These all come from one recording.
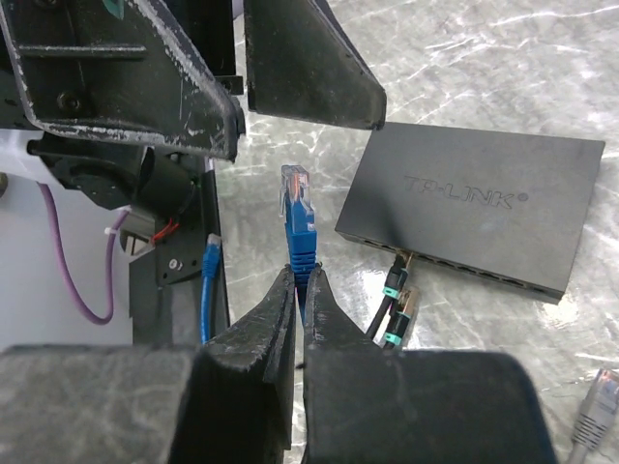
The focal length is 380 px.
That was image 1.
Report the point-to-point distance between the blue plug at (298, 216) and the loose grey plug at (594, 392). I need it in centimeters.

about 20.7 cm

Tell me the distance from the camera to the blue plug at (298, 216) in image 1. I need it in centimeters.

about 13.1 cm

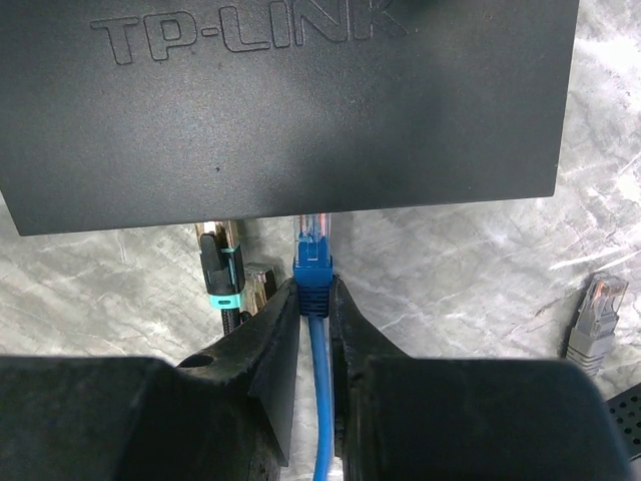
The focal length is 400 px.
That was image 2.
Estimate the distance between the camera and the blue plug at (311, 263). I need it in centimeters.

about 13.2 cm

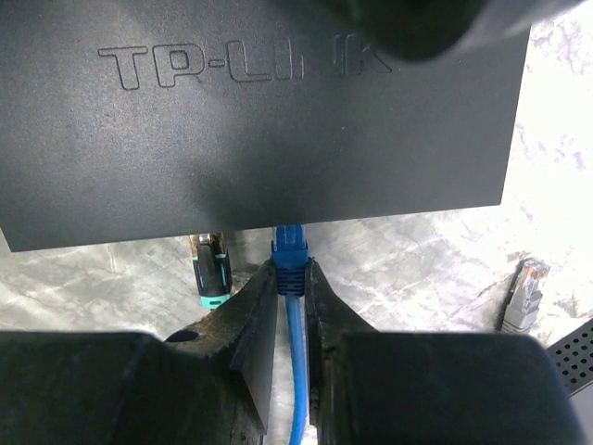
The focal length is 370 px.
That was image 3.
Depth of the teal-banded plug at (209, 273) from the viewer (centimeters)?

about 13.3 cm

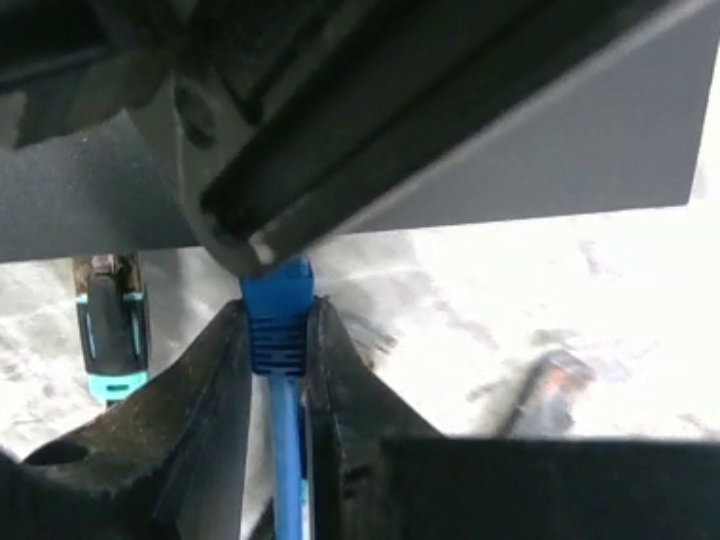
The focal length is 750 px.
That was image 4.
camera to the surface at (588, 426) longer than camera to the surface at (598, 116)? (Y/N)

Y

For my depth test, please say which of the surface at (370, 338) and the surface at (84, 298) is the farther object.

the surface at (370, 338)

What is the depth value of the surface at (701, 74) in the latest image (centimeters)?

about 11.8 cm

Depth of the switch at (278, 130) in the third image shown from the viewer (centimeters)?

about 10.6 cm

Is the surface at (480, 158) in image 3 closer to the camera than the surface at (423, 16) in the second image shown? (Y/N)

N

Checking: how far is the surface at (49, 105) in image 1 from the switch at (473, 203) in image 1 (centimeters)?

about 23.7 cm

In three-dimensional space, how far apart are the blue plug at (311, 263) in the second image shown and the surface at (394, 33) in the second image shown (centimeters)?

about 7.2 cm

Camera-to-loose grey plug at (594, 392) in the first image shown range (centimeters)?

about 21.3 cm

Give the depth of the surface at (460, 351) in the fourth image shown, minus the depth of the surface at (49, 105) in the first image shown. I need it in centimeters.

5.4 cm

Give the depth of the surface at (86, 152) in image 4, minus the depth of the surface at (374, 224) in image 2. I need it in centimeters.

-2.7 cm

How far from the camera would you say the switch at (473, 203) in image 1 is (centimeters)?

about 25.8 cm

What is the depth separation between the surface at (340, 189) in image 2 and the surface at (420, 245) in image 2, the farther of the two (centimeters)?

about 3.3 cm

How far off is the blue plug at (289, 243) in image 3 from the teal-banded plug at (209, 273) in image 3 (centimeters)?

about 3.1 cm

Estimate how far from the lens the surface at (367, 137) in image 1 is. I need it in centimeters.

about 34.6 cm

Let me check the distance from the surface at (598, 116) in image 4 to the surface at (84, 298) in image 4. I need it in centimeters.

about 10.0 cm

